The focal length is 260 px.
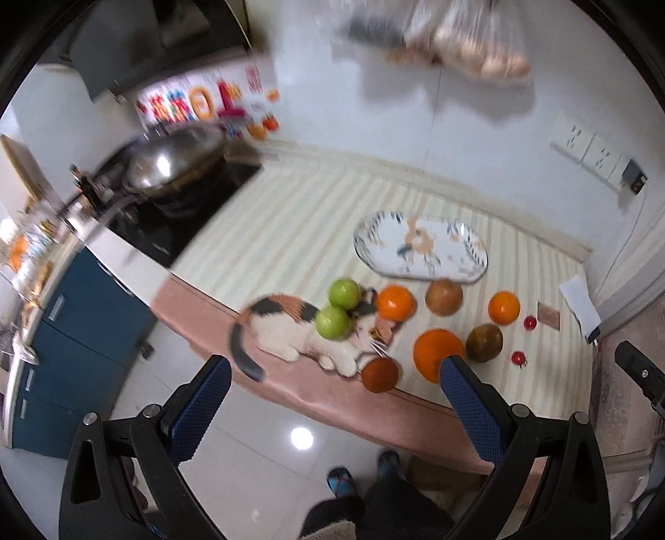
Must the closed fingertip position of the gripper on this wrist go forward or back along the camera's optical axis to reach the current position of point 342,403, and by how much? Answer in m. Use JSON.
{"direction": "forward", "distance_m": 0.200}

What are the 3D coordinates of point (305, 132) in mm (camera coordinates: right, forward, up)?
(-75, 589, 397)

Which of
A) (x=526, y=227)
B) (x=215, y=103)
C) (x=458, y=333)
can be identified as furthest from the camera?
(x=215, y=103)

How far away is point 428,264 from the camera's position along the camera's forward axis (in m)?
0.446

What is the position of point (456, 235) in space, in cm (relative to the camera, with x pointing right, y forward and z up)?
(25.4, 47.9, 9.7)

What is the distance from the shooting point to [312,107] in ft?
1.694

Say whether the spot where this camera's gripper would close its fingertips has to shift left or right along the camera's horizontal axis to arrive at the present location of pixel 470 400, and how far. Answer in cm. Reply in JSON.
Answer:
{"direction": "right", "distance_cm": 5.1}

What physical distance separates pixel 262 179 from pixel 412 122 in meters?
0.398

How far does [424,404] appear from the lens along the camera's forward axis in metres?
0.322

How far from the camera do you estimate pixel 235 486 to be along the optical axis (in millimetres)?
793

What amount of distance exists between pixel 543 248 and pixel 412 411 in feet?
1.709

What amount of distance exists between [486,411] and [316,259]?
41.8cm

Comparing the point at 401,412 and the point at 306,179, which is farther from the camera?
the point at 306,179

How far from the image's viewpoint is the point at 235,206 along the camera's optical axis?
562 mm

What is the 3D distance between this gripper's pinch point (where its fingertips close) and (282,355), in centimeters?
26.3

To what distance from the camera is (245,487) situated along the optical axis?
79.4cm

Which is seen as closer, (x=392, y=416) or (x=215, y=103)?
(x=392, y=416)

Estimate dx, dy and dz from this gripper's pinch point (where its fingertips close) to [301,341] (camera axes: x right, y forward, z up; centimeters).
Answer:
(-4.9, 25.2, -5.7)

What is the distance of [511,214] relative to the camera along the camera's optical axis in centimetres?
49.6

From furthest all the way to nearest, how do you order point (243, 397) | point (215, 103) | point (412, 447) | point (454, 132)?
point (243, 397) > point (215, 103) > point (454, 132) > point (412, 447)

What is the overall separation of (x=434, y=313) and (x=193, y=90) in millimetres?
925

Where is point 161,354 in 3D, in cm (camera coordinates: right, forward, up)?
(-95.3, 113.3, -40.4)

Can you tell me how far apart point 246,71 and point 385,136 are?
411mm

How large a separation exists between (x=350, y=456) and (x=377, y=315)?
2.767 feet

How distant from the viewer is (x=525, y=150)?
36.8 centimetres

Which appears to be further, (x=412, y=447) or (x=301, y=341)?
(x=301, y=341)

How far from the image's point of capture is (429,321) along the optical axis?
39.4cm
